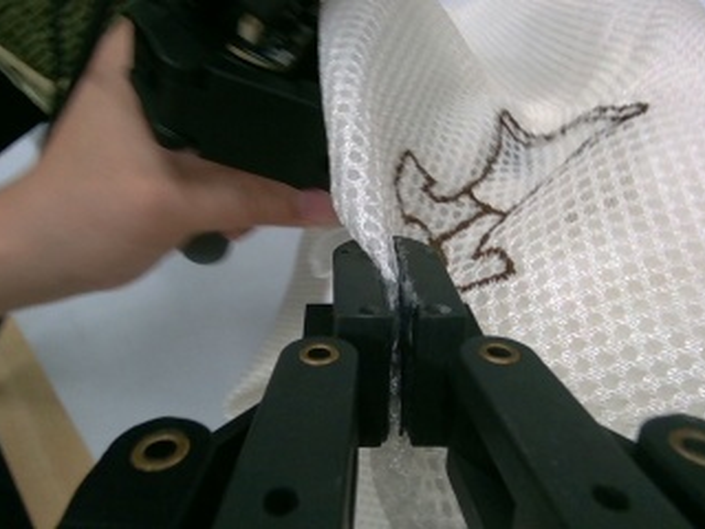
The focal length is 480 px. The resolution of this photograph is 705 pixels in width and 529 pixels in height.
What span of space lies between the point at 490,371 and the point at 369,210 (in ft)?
0.139

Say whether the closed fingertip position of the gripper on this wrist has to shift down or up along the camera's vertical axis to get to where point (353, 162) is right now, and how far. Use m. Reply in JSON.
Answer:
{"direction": "up", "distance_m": 0.029}

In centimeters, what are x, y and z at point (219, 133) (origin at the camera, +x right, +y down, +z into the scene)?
(-3.6, -3.6, 13.1)

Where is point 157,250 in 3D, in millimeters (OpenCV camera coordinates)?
(-67, -5, 164)

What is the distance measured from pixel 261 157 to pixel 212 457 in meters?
0.095

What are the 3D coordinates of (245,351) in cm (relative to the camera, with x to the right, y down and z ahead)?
(-6.3, 5.2, 28.6)

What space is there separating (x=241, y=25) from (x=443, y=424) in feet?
0.361

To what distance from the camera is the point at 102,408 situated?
0.974 feet

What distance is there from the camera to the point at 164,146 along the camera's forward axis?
0.445 ft

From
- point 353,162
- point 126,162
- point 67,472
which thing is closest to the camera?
point 353,162

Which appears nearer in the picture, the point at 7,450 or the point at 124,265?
the point at 124,265

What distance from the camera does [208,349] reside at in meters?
0.294

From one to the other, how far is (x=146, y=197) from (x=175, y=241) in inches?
0.77

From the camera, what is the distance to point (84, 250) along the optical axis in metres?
0.162

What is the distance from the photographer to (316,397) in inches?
2.53

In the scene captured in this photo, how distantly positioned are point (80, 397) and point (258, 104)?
269 mm

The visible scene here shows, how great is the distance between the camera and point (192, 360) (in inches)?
11.60

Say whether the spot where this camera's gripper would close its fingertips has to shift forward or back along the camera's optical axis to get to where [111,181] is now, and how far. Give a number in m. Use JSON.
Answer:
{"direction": "forward", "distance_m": 0.037}

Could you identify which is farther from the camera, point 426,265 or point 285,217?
point 285,217

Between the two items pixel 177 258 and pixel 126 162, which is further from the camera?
pixel 177 258

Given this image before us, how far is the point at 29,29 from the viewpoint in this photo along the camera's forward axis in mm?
447

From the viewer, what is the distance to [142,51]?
0.126m

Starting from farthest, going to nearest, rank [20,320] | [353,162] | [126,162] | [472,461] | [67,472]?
[20,320] → [67,472] → [126,162] → [353,162] → [472,461]

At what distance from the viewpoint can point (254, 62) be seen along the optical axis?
12.6 cm

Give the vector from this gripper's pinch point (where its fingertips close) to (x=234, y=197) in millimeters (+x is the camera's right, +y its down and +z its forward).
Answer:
(-46, -28, 40)

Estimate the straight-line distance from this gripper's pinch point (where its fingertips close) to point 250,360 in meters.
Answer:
0.189
